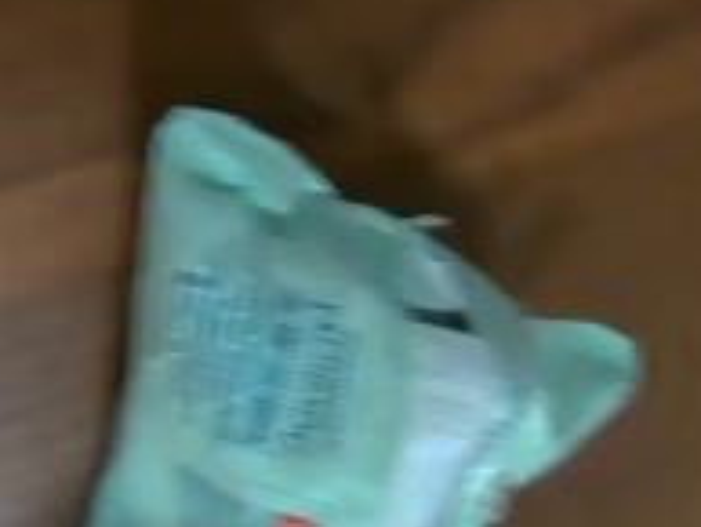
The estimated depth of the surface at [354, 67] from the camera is 0.19 meters.
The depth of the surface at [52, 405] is 0.18 meters.
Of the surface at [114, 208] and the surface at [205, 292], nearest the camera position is the surface at [205, 292].
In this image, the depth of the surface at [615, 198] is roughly 0.21 meters.
